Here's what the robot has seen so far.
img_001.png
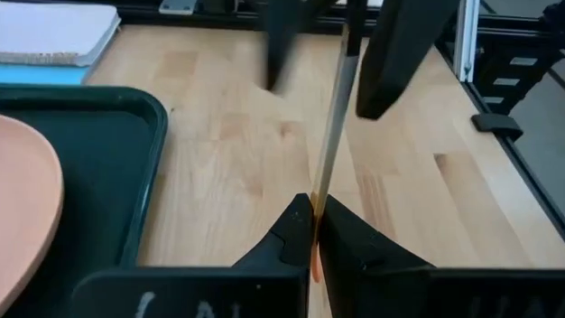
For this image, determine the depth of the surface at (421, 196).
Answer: ~11.0 inches
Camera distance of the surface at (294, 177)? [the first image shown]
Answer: ~11.2 inches
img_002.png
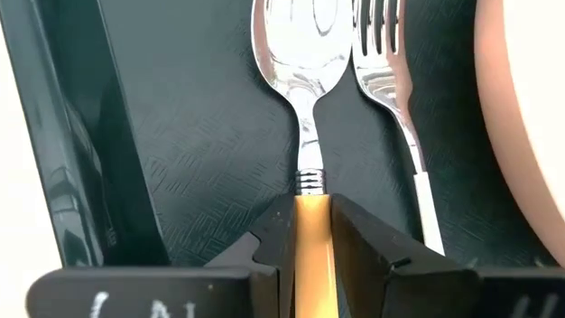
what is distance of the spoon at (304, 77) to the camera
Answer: ~4.6 inches
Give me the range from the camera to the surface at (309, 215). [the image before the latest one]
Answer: ~3.4 inches
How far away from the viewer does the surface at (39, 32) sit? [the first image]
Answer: ~15.0 inches
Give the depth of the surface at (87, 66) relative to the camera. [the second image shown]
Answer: ~4.0 inches
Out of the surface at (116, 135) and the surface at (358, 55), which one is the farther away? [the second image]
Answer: the surface at (358, 55)
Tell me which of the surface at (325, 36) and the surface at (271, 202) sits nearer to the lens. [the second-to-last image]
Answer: the surface at (271, 202)
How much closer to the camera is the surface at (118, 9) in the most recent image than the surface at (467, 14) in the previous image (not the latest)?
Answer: 11.5 inches
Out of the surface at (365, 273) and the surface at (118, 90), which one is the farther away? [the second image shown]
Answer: the surface at (118, 90)
